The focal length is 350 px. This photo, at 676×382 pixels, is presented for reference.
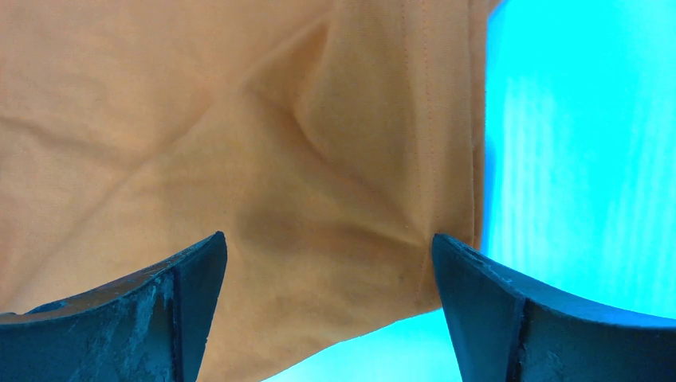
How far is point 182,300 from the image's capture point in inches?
4.09

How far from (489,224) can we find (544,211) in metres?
0.02

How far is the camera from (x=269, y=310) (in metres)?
0.17

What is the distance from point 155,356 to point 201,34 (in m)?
0.13

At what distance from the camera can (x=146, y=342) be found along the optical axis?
8.4 centimetres

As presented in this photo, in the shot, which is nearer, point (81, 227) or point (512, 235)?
point (512, 235)

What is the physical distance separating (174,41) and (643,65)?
188 mm

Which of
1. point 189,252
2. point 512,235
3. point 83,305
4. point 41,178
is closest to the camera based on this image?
point 83,305

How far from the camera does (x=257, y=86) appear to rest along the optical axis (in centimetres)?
15.0

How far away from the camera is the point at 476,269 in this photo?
10.4cm

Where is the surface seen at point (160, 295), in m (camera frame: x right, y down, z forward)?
(-0.047, 0.027, 0.091)

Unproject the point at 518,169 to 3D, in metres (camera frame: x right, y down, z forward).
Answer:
(0.072, -0.010, 0.137)

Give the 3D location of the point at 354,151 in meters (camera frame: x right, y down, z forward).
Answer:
(0.007, -0.018, 0.148)

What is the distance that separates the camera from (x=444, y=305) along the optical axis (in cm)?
13.3

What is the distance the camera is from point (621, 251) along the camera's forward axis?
0.14 m

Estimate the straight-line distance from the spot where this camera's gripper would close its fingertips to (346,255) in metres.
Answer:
0.01

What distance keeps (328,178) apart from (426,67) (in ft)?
0.20

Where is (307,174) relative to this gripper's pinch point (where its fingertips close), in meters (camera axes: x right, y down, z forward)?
(-0.010, -0.029, 0.004)

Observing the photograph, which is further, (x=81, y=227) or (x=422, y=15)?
(x=81, y=227)

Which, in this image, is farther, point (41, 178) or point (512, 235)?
point (41, 178)

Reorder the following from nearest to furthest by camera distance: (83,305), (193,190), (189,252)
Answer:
(83,305), (189,252), (193,190)

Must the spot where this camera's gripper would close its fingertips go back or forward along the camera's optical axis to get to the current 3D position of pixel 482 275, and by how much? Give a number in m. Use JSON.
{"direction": "back", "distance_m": 0.049}

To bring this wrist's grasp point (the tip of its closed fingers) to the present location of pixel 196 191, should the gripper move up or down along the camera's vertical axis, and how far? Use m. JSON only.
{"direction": "up", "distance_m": 0.021}

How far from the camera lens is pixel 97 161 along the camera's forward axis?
0.599ft

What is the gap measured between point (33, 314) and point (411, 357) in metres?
0.15

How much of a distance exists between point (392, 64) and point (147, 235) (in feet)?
0.50

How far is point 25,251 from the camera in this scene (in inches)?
8.11
